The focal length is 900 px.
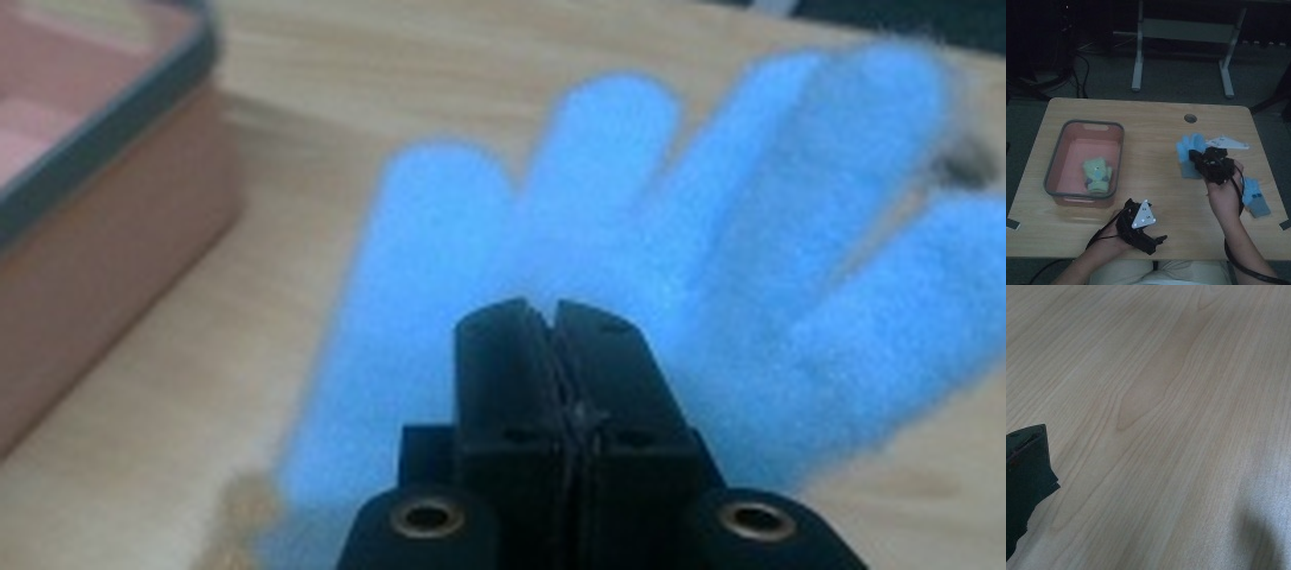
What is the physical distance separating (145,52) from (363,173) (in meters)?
0.102

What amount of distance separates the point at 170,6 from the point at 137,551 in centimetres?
20.1

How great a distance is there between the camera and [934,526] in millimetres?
273

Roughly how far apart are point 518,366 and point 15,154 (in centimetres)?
38.9

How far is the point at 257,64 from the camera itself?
45.0cm

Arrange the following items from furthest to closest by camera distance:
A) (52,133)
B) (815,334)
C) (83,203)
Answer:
(52,133), (83,203), (815,334)

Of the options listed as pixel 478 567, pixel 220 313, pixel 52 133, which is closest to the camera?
pixel 478 567

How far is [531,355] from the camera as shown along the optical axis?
3.64 inches

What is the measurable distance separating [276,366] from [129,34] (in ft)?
0.561

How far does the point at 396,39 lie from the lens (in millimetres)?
463

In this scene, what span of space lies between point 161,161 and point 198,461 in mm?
106

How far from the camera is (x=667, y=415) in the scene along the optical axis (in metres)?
0.081

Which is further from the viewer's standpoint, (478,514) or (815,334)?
(815,334)

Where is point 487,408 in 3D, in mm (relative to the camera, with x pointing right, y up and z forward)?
(-2, -12, 84)

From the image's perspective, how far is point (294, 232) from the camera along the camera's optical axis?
14.39 inches

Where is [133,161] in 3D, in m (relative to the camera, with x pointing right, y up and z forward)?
(-0.125, 0.041, 0.296)

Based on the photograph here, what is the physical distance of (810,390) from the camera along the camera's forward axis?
4.13 inches

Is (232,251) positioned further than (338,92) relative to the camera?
No

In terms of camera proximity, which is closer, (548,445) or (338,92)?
(548,445)

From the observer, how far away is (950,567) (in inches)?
10.39

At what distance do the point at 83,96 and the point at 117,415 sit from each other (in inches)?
6.78

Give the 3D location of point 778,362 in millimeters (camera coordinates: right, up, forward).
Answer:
(32, -9, 106)

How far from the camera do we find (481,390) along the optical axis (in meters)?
0.086
